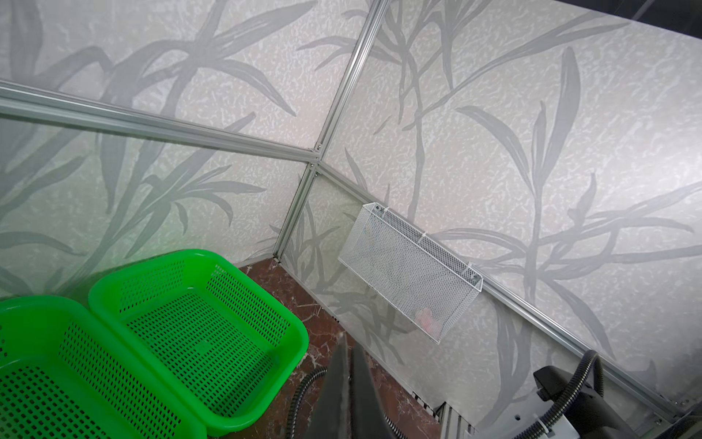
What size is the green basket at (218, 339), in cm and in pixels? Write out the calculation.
Real span ~ 37.7 cm
Edges: (145, 261), (273, 397)
Apparent span = sqrt((273 - 145)**2 + (397 - 261)**2) = 187 px
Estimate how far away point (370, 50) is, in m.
0.738
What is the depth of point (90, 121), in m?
0.345
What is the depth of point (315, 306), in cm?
80.8
